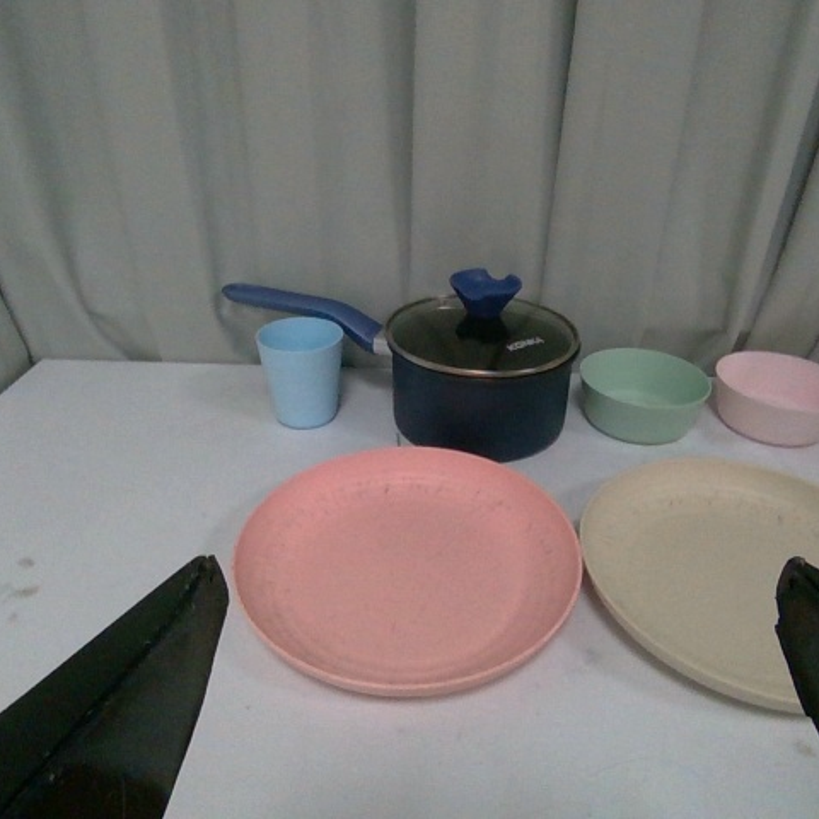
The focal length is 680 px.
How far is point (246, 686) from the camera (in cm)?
38.5
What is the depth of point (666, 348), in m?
0.71
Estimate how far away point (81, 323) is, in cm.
69.1
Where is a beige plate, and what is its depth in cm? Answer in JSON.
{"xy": [756, 574], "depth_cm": 46.2}
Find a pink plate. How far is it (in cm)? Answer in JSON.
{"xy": [406, 563], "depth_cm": 46.7}
